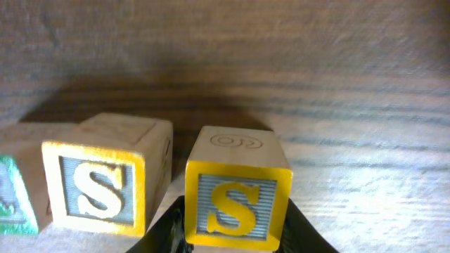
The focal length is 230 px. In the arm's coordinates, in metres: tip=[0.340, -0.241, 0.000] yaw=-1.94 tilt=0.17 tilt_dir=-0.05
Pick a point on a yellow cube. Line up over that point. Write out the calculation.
Yellow cube: pixel (238, 171)
Going straight down, the gripper lands at: (223, 207)
Offset right in the picture ≈ 0.005 m
Offset up in the picture ≈ 0.029 m
Picture right, in the arm's axes = (cos(yaw), sin(yaw)) = (cos(-1.94), sin(-1.94)) = (-0.361, -0.933)
Picture up, in the arm's axes = (-sin(yaw), cos(yaw)) = (0.933, -0.361)
Move = offset right × picture right + offset up × picture up = 0.005 × (-0.361, -0.933) + 0.029 × (0.933, -0.361) = (0.025, -0.015) m
Goal = tip + move = (0.340, -0.241) + (0.025, -0.015) = (0.365, -0.256) m
Distance to move = √(0.025² + (-0.015)²) = 0.029 m
Lined up already (within 0.02 m)? 0.029 ≥ 0.02, so no
